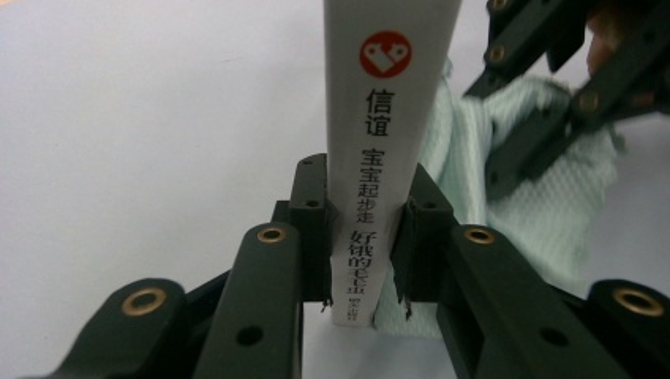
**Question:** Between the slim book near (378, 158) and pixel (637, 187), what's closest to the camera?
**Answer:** slim book near (378, 158)

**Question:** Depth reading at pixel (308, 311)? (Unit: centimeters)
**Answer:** 14.2

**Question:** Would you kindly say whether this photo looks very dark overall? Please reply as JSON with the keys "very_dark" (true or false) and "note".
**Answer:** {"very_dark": false, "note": "The pale background is well lit, though the gripper itself is dark."}

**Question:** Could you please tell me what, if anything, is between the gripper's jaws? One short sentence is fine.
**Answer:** The gripper's jaws are around a slim, white-spined book with Chinese writing on it.

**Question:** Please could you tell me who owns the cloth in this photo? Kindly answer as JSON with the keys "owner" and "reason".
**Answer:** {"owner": null, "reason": "I can't tell who owns the cloth from a photo."}

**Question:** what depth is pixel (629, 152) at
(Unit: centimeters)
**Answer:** 20.8

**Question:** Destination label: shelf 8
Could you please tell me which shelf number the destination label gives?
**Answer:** Shelf 8

